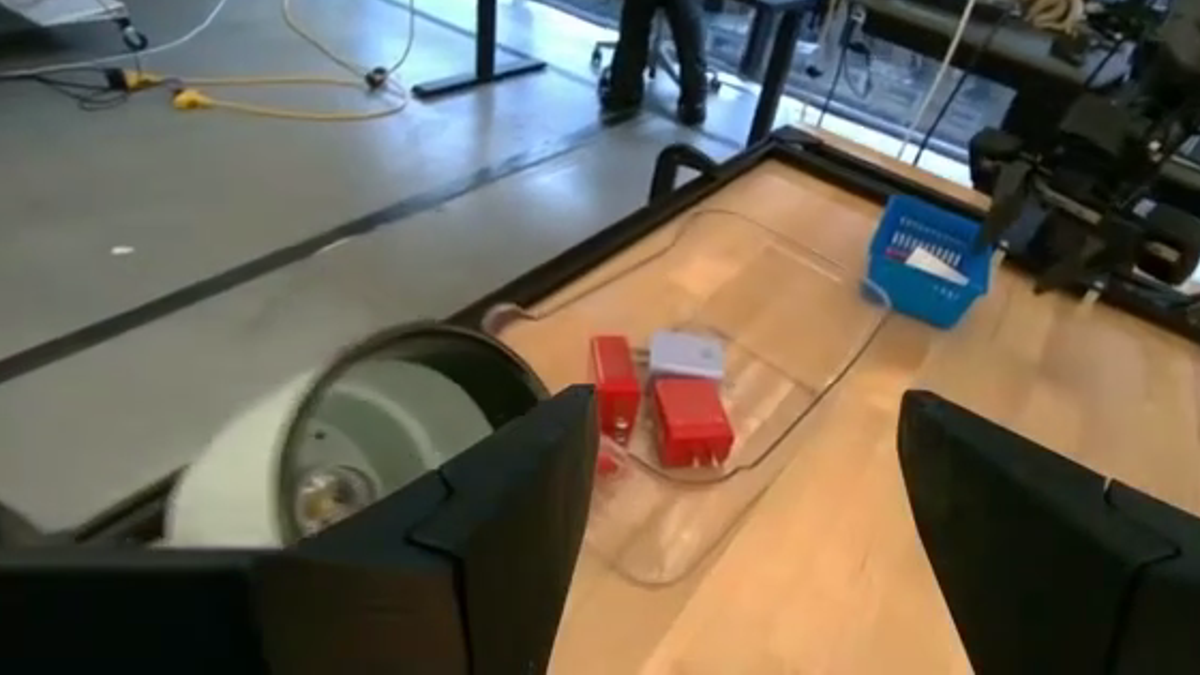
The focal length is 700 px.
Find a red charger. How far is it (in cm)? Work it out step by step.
Location: (691, 416)
Opposite edges: (691, 378), (697, 461)
Apparent size = √((697 − 691)² + (461 − 378)²) = 83 px
Physical size ≈ 6.0 cm
Distance from the camera = focal length × physical size ÷ apparent size = 700 × 6.0 ÷ 83 = 50.6 cm
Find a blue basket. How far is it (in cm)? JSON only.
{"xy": [920, 223], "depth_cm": 76.6}
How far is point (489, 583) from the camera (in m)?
0.064
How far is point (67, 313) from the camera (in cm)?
158.4
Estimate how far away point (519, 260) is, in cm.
209.8
